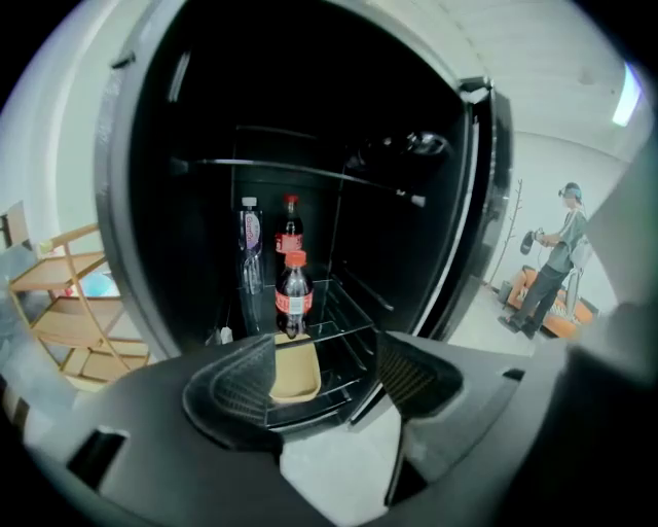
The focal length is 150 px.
Q: Of the cola bottle at column 293, row 299 and the point at column 238, row 195, which lies nearer to the camera?
A: cola bottle at column 293, row 299
Q: Need to know if the point at column 425, row 291 is further from the camera than the point at column 287, row 389. Return a boolean.
A: false
Q: Which is at less depth: the tan tray at column 293, row 371 or the point at column 331, row 269?
A: tan tray at column 293, row 371
Q: If you stretched a string from the tan tray at column 293, row 371 straight to the point at column 425, row 291, how long would it be in centimeters? Just the number.
A: 32.5
